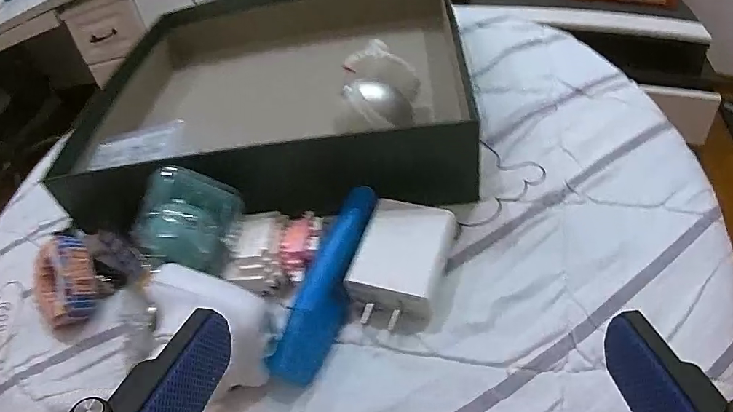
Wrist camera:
The horizontal direction the teal case at [187, 218] must move in the image to reach the white charger is right.
The white figurine is placed, relative to the low cabinet at [627, 17], to the left in this shot.
Carrying the pink brick model to the white figurine means a horizontal move to the right in the frame.
In the camera's frame, moving the low cabinet at [627, 17] to where the blue bar at [325, 290] is takes 59.5cm to the left, 49.0cm down and 82.1cm back.
the dark green box at [278, 163] is the destination; in depth from the camera, the low cabinet at [627, 17] goes closer
The low cabinet at [627, 17] is the target; the vertical direction the pink brick model needs to travel in the image is up.
To reach the low cabinet at [627, 17], the dark green box at [278, 163] would have to move horizontally in the image, toward the right.
